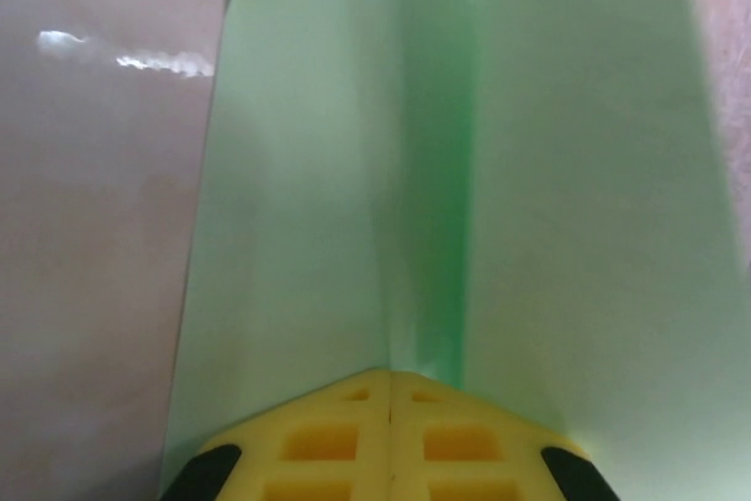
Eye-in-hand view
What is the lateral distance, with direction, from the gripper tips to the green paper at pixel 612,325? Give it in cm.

3.3 to the right

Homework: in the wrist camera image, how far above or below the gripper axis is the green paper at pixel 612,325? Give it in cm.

2.6 up

